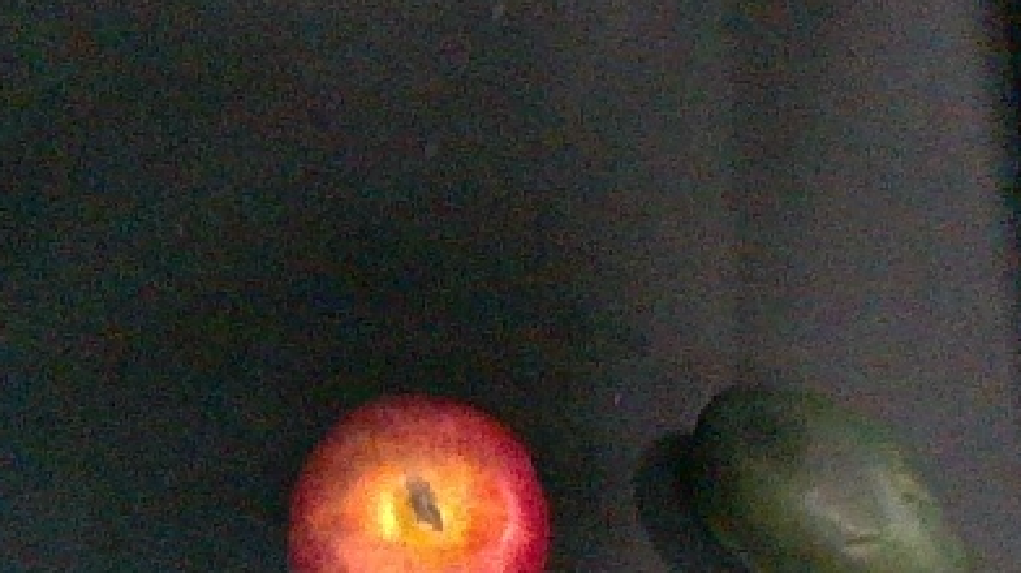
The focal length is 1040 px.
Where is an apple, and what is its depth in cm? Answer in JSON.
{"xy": [420, 511], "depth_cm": 25.7}
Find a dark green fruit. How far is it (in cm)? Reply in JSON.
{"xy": [808, 490], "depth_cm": 28.2}
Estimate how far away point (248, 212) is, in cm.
34.9
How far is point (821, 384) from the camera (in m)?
0.342
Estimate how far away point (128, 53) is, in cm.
36.6
